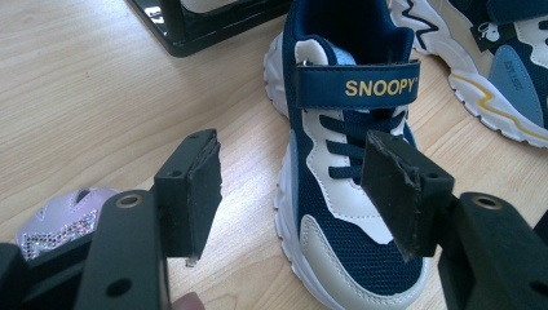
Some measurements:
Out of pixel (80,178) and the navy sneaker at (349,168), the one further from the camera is pixel (80,178).
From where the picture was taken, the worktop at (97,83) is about 0.229 meters away.
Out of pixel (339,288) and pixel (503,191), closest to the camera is pixel (339,288).
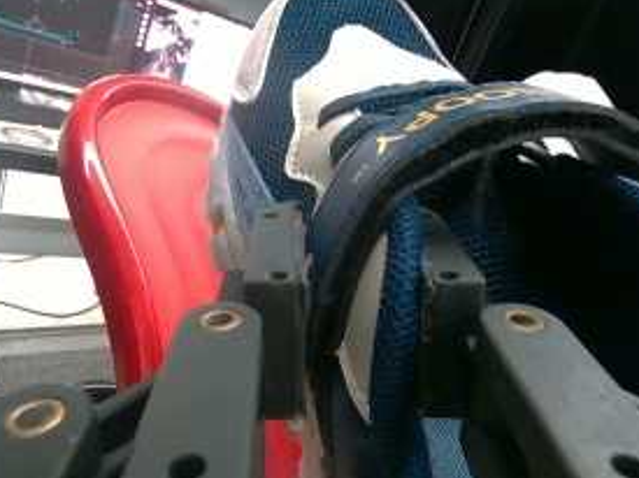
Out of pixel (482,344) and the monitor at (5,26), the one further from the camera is the monitor at (5,26).
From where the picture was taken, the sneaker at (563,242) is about 0.123 meters away.
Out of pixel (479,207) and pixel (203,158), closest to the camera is pixel (479,207).
